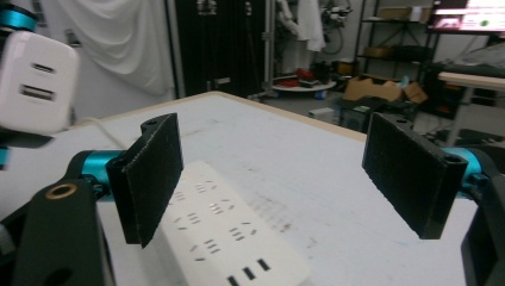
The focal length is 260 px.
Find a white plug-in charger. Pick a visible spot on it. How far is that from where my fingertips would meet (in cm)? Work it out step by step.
Where the fingertips would meet: at (273, 162), depth ≈ 11.2 cm
White plug-in charger: at (39, 60), depth ≈ 12.6 cm
Ahead = object depth - fingertip depth = 12.6 - 11.2 = 1.4 cm
Right of the fingertips ≈ -11.3 cm
Down from the fingertips ≈ -4.9 cm
Distance = √(ahead² + right² + down²) = √(1.4² + (-11.3)² + (-4.9)²) = 12.4 cm
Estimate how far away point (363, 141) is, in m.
0.487
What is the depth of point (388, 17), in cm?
271.8
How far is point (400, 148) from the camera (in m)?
0.090
